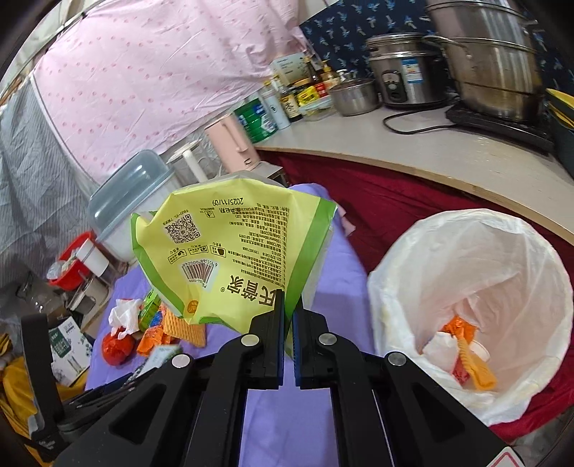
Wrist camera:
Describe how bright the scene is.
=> The scene is well lit, with most objects clearly visible.
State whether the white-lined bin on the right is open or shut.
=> It is open, with some litter visible inside.
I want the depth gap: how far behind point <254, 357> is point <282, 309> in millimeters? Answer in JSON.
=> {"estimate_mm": 27}
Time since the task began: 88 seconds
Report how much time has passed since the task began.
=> 88 seconds
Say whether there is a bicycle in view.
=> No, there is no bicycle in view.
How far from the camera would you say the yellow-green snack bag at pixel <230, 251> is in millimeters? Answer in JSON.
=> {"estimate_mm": 138}
